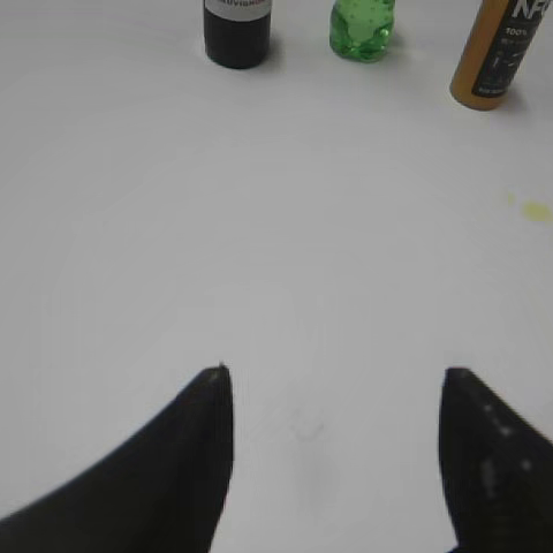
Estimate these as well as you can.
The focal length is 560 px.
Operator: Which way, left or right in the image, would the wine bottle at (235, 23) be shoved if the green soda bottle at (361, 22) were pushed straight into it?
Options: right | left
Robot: left
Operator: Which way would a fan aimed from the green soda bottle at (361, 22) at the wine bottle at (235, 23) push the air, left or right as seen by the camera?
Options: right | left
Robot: left
